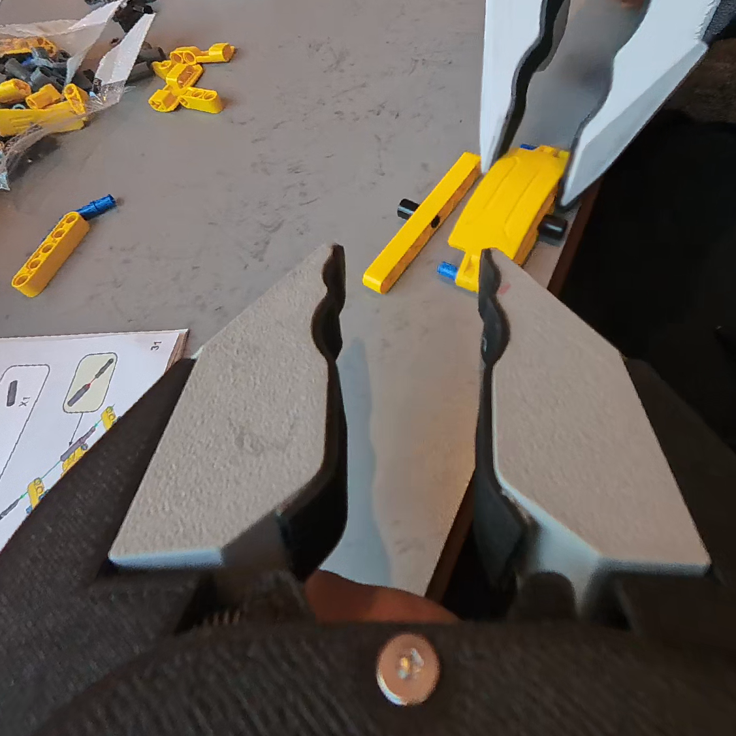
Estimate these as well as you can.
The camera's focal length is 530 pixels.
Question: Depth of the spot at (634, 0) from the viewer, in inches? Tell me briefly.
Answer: Approximately 8.8 inches.

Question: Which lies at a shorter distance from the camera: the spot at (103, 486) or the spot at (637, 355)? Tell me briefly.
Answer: The spot at (103, 486), by the look of it.

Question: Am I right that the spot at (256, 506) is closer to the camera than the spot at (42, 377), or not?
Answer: Yep

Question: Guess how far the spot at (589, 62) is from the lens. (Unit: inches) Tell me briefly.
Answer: Around 8.4 inches.

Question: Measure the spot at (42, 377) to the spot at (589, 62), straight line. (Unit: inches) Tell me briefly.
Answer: Roughly 10.2 inches in a straight line.

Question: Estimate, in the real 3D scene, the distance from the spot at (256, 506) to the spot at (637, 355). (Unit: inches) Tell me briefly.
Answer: Best guess: 9.0 inches.

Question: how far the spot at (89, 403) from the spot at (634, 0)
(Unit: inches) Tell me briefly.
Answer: Close to 11.6 inches.

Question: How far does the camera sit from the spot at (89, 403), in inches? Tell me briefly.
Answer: 7.6 inches from the camera.

